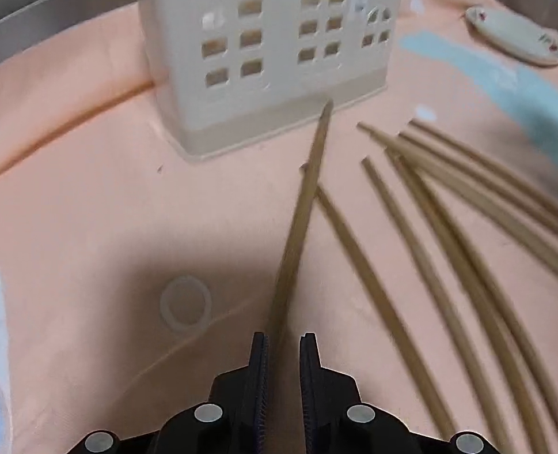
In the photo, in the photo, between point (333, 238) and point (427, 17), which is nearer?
point (333, 238)

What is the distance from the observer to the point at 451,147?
0.773ft

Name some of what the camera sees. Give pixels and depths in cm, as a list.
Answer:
- cream utensil holder (263, 37): 18.4 cm
- wooden chopstick (300, 222): 18.7 cm
- small plate (517, 35): 43.7 cm
- peach towel (79, 204): 20.0 cm

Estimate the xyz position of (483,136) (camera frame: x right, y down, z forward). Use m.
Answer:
(0.166, -0.077, 0.250)

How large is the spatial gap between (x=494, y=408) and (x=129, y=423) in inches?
6.22

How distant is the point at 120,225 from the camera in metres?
0.188

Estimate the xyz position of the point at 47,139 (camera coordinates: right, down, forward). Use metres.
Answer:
(-0.193, -0.076, 0.245)

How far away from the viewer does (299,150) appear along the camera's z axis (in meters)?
0.227

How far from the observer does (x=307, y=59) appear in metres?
0.213

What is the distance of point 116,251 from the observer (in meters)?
0.177

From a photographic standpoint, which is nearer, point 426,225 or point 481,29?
point 426,225

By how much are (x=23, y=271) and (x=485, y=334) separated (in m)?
0.252

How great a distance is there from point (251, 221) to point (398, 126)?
0.141 meters

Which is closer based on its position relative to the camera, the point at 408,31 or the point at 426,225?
the point at 426,225

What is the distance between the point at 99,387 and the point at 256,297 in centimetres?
8.4

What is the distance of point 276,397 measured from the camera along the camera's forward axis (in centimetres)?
12.9

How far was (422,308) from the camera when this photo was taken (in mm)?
154

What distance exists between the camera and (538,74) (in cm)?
36.6
